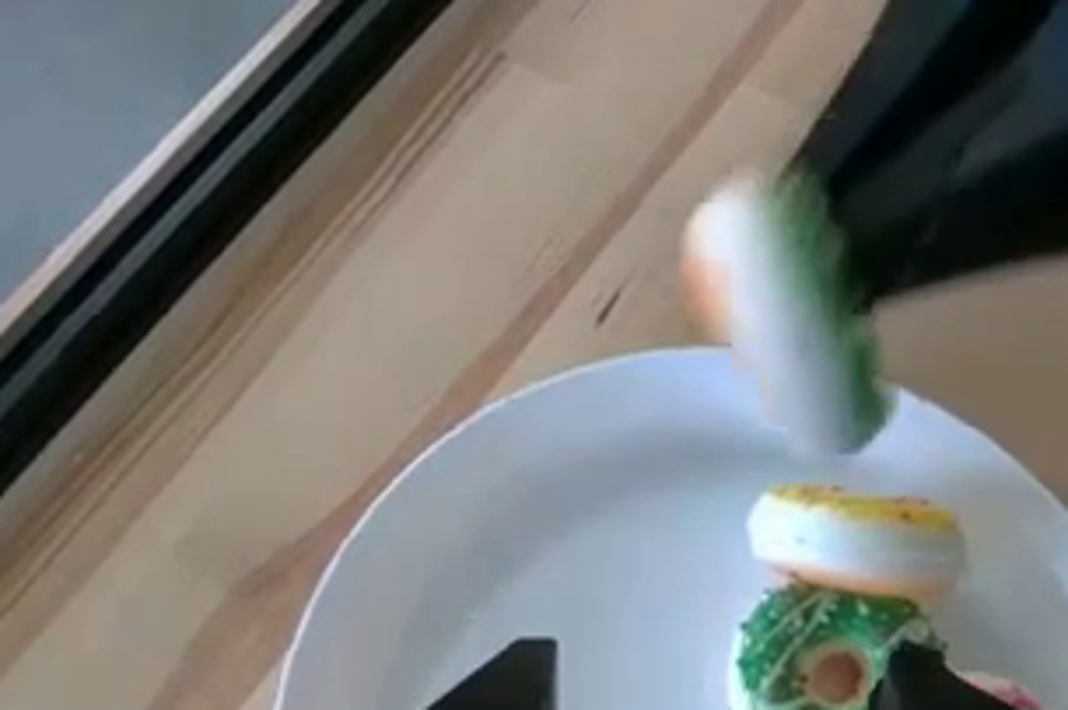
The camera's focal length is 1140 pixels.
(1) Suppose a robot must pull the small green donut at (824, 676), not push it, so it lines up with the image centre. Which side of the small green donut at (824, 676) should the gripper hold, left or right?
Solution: left
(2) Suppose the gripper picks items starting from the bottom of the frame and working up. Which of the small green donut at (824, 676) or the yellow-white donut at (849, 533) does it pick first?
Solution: the small green donut
